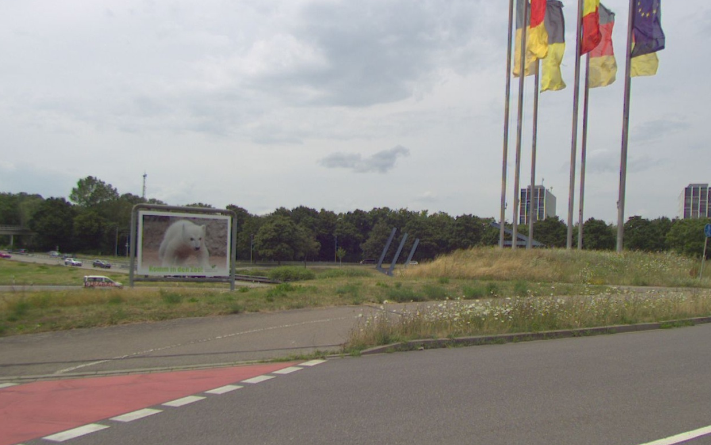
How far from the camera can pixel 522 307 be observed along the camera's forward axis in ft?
40.3

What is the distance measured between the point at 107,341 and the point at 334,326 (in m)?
4.48

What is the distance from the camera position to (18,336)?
34.5 feet

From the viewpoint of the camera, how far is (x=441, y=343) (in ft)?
33.8

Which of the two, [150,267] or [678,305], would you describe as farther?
[150,267]

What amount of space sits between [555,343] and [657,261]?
2541 centimetres

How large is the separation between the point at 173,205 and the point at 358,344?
40.4 meters

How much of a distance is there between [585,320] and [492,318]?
7.88 ft

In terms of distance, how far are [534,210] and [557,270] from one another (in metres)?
13.7

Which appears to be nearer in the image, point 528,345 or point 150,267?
point 528,345

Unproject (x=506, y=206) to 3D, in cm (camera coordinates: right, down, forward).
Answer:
(1059, -106, 4033)

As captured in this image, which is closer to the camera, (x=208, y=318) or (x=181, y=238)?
(x=208, y=318)

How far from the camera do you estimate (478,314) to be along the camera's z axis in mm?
11757

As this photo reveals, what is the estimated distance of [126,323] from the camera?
472 inches

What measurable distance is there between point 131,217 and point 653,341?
42279 mm

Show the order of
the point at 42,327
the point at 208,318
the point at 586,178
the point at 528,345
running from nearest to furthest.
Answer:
the point at 528,345
the point at 42,327
the point at 208,318
the point at 586,178

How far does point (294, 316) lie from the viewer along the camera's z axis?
1306 centimetres

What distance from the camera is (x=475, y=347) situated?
1001 cm

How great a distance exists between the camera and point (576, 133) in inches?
1369

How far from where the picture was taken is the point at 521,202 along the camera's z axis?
37002mm

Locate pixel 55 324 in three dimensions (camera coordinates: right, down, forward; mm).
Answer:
(-6079, 1987, 11452)

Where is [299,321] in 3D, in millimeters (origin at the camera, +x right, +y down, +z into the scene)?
(-1235, 2114, 12541)

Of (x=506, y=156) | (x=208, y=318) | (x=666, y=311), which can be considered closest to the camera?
(x=208, y=318)
